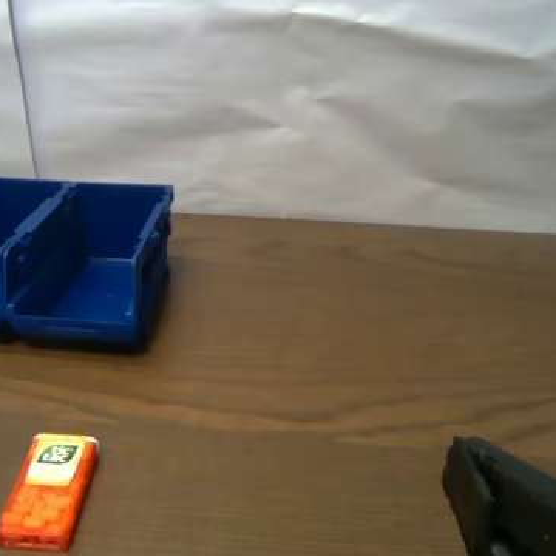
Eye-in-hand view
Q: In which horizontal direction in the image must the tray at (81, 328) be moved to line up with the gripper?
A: right
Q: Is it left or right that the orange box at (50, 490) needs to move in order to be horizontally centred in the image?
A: right
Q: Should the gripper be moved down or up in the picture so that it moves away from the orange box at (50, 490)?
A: up
